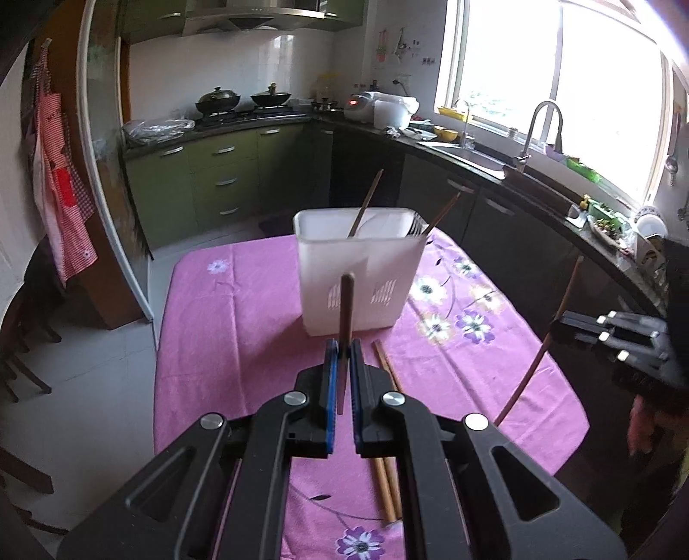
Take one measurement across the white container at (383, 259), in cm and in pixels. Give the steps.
Actual size ≈ 13.6 cm
Edges: (299, 274), (418, 262)
Apparent size = √((418 - 299)² + (274 - 262)²) = 120 px
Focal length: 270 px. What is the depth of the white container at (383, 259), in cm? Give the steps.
Depth = focal length × actual size / apparent size = 270 × 13.6 / 120 = 30.6 cm
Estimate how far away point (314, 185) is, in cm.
186.2
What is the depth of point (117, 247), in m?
0.851
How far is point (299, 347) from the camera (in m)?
0.344
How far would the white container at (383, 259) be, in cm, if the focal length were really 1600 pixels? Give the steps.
Depth = focal length × actual size / apparent size = 1600 × 13.6 / 120 = 181.3 cm
